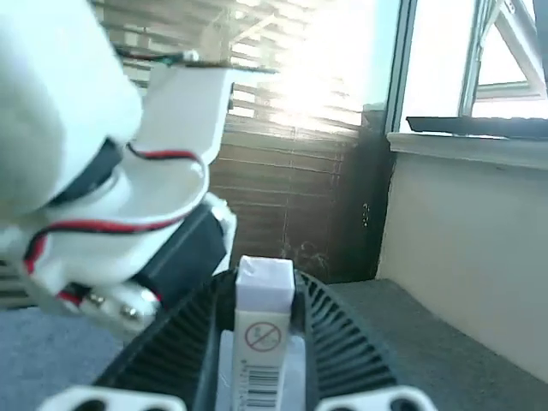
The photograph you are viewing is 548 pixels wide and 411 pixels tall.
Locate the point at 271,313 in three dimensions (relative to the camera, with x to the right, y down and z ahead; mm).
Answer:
(-4, 32, 114)

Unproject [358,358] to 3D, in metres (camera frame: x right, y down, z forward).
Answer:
(0.017, 0.034, 0.087)

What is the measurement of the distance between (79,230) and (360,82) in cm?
65.3

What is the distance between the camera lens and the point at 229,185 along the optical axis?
629 millimetres

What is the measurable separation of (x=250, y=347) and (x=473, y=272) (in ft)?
1.669

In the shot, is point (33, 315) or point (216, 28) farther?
point (216, 28)

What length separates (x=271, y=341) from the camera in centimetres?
11.7

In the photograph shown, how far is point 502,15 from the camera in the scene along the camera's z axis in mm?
900

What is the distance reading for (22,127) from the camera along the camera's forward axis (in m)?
0.075

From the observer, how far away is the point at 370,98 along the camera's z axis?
2.259ft

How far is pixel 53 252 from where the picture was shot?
95 mm

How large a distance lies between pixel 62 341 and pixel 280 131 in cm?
42.4

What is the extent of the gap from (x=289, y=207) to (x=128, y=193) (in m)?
0.573

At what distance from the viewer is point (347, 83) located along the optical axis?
67.3cm

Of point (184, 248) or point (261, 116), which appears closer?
point (184, 248)

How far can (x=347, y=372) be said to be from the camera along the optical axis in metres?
0.084

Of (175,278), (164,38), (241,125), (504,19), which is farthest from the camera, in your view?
(504,19)
